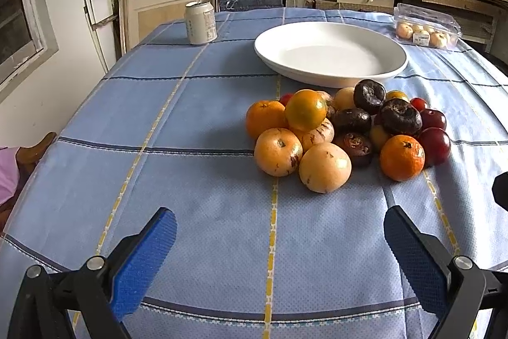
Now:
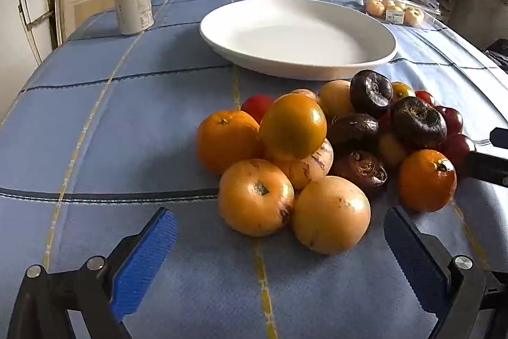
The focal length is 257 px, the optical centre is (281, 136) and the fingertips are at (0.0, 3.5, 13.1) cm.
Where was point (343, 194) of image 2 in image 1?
[330, 150]
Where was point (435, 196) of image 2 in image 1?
[403, 166]
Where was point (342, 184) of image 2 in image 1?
[331, 145]
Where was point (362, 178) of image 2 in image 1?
[351, 148]
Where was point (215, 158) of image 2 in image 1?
[256, 129]
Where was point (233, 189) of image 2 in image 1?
[264, 142]
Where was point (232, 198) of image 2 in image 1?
[262, 147]
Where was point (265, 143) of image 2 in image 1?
[288, 119]
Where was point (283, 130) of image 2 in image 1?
[297, 110]
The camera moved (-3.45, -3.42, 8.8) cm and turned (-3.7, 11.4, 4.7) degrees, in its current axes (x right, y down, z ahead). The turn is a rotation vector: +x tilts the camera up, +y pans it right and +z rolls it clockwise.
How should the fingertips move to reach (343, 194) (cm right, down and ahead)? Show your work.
Same point in image 1: (330, 150)
Lens distortion: small
With the camera's turn undone = (330, 150) rotated by (3.7, -11.4, -4.7) degrees = (279, 131)
Parallax in x = 279 − 343 = -64 px
Pixels from centre = 279 − 281 = -2 px
Depth = (focal length × move right − pixels from centre × move ahead) / parallax = (257 × (-3.45) − (-2) × 8.8) / (-64) = (-886.65 − (-17.6)) / (-64) = -869.05 / (-64) = 13.6 cm
Right of the camera ≈ 3.4 cm
Down from the camera ≈ 3.2 cm
From the fingertips = (right, down, depth) − fingertips = (3.4, 3.2, 13.6) − (0.0, 3.5, 13.1) = (3.4, -0.3, 0.5) cm
Is that point where the fingertips would close? maybe
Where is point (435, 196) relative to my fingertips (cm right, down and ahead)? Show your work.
Same point in image 1: (403, 166)
Lens distortion: too large to triangulate
Depth ≈ 14.5 cm
Right of the camera ≈ 10.2 cm
Down from the camera ≈ 4.0 cm
From the fingertips = (right, down, depth) − fingertips = (10.2, 4.0, 14.5) − (0.0, 3.5, 13.1) = (10.2, 0.5, 1.4) cm
Is that point where the fingertips would close? no
